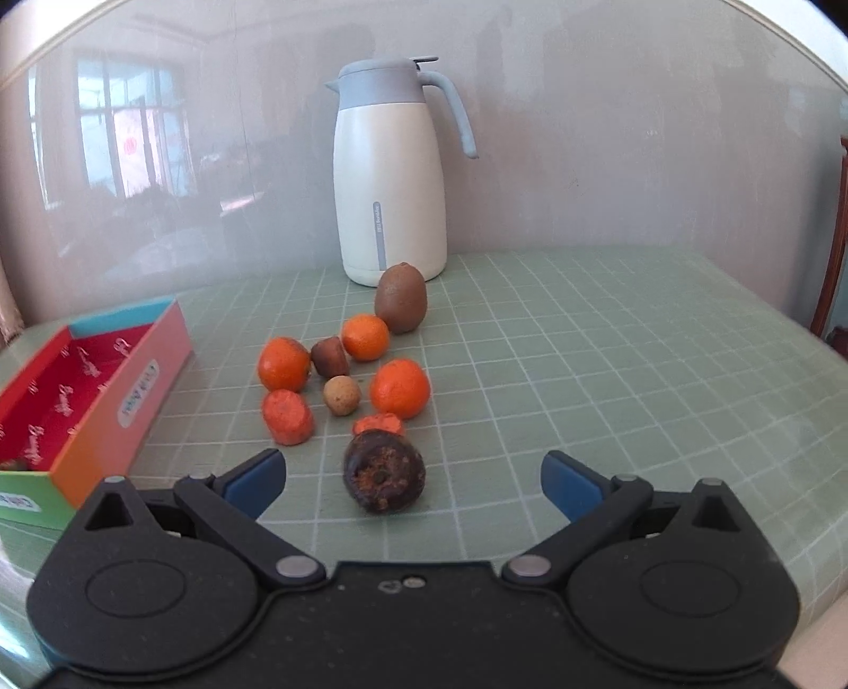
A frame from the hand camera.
Q: What would you say the width of the dark fruit is?
A: around 1.6 in
